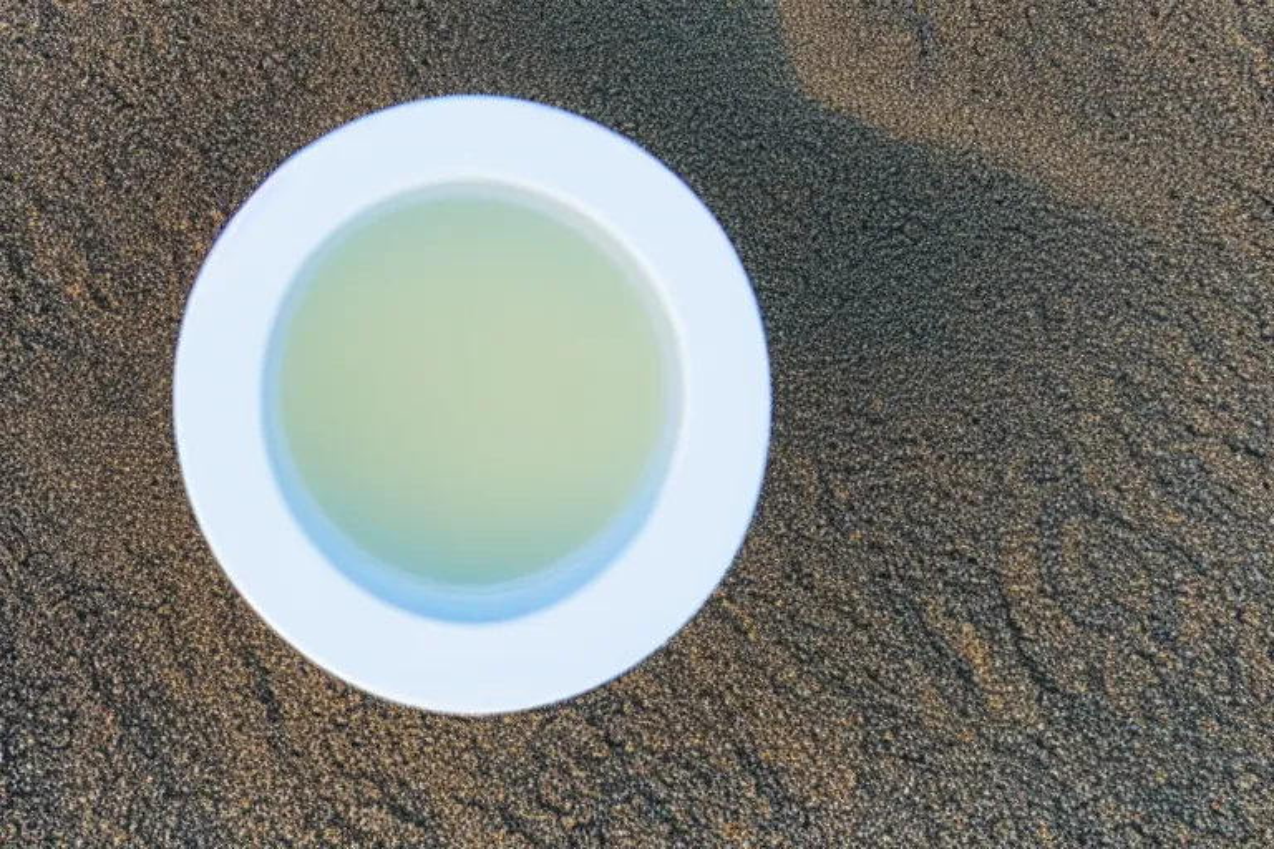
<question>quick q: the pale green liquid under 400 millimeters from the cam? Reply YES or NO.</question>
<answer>NO.</answer>
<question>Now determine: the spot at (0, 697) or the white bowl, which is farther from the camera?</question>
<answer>The spot at (0, 697), it's more distant.</answer>
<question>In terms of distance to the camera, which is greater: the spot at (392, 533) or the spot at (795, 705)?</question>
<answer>Looks like the spot at (795, 705).</answer>
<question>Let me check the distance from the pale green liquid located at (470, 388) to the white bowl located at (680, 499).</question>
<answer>My estimate is 106 millimeters.</answer>
